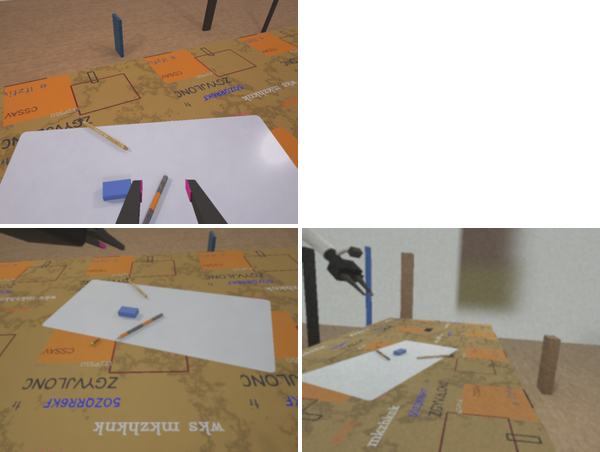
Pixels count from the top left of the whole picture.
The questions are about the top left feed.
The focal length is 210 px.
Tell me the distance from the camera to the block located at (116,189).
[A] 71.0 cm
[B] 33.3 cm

[B] 33.3 cm

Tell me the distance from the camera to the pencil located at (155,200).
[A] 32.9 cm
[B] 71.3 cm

[A] 32.9 cm

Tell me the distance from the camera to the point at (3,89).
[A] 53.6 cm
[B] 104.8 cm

[A] 53.6 cm

